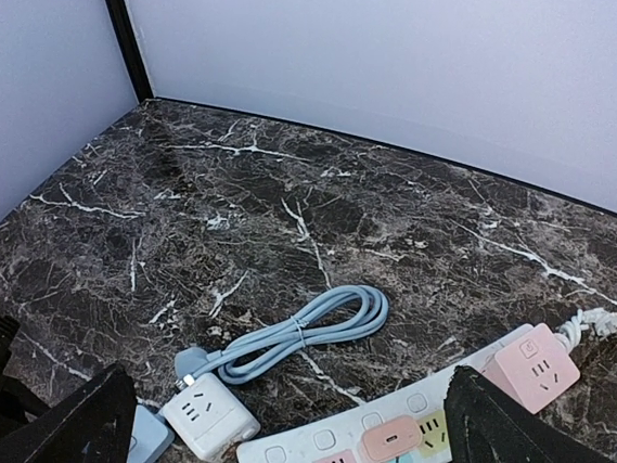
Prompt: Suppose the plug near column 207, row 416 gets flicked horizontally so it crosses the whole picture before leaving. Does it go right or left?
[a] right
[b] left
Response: [a] right

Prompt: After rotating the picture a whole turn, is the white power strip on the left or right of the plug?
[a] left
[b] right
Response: [b] right

